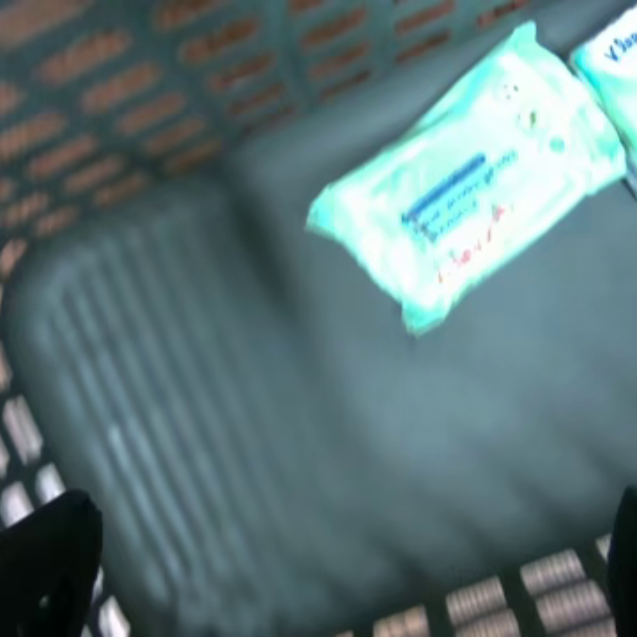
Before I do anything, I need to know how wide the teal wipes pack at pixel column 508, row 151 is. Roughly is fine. The teal wipes pack at pixel column 508, row 151 is approximately 71 millimeters in width.
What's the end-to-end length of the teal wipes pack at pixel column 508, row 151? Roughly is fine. The overall length of the teal wipes pack at pixel column 508, row 151 works out to 121 millimeters.
